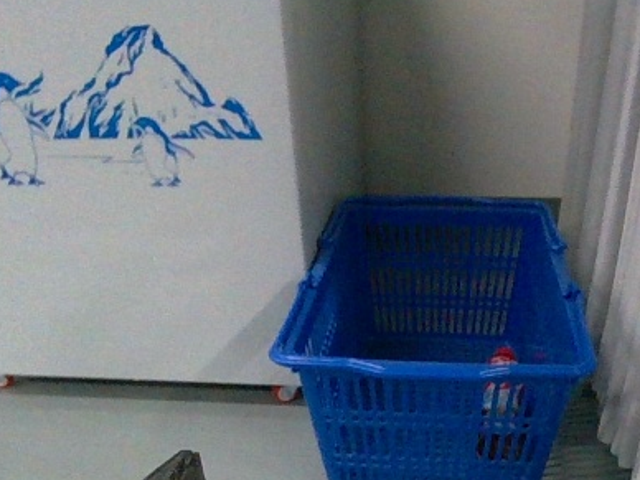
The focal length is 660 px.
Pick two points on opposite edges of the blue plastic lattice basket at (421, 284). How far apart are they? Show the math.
Real span ≈ 32.2 cm
Edge pixels: (276, 342), (594, 358)
Span in pixels = sqrt((594 - 276)^2 + (358 - 342)^2) = 318 px
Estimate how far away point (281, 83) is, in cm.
69.7
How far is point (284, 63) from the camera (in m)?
0.689
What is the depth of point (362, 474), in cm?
77.8
